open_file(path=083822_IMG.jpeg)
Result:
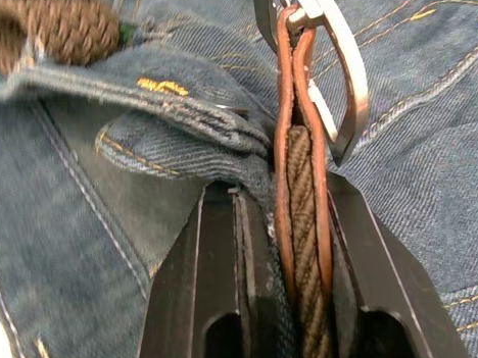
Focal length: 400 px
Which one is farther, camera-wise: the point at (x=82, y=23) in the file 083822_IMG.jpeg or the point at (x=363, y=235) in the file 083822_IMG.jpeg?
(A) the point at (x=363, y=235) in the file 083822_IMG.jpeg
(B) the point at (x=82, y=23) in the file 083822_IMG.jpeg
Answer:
(B) the point at (x=82, y=23) in the file 083822_IMG.jpeg
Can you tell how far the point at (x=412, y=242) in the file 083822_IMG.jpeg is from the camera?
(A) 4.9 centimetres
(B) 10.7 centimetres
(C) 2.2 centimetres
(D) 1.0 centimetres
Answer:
(B) 10.7 centimetres
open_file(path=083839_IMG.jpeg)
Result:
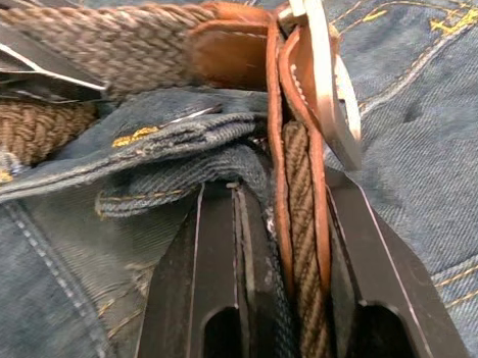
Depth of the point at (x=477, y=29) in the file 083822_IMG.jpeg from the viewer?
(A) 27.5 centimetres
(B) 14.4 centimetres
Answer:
(B) 14.4 centimetres
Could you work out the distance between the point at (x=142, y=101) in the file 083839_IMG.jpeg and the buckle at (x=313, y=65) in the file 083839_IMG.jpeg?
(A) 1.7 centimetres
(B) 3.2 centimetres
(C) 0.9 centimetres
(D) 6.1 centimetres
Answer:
(D) 6.1 centimetres
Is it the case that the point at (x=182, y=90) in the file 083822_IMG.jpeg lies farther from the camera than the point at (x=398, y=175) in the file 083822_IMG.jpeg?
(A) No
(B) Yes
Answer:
(A) No
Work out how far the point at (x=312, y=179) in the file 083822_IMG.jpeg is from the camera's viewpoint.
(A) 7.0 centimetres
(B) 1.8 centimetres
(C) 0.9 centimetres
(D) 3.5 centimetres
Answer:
(A) 7.0 centimetres
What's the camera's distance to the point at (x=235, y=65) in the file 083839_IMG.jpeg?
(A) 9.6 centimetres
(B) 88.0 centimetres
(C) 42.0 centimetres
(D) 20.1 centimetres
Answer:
(A) 9.6 centimetres
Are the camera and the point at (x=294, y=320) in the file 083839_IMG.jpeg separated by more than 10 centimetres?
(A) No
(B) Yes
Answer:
(A) No
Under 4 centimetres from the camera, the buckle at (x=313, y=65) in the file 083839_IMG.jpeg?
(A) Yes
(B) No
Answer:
(B) No
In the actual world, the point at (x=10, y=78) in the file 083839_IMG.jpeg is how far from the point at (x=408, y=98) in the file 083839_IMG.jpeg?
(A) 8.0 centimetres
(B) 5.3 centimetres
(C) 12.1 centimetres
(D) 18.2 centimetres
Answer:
(C) 12.1 centimetres
